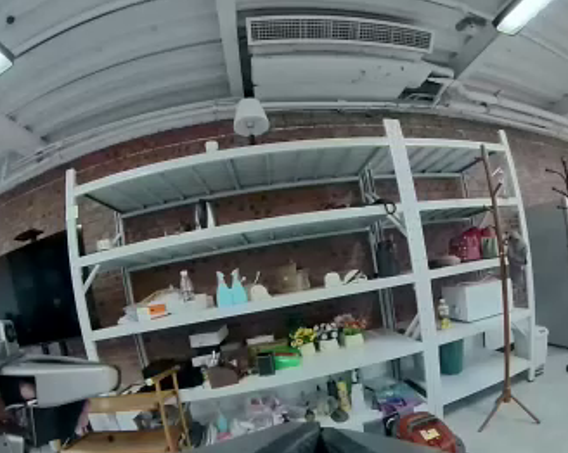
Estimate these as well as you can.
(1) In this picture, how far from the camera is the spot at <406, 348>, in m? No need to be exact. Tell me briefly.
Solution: It's 1.3 m away.
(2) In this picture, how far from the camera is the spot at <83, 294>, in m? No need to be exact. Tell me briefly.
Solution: It's 1.3 m away.
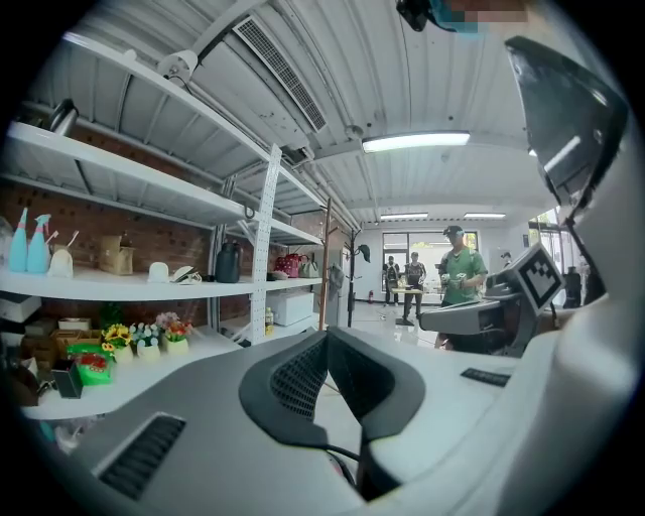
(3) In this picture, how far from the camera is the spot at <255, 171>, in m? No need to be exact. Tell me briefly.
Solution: It's 1.1 m away.
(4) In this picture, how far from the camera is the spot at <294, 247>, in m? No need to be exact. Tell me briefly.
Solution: It's 2.1 m away.
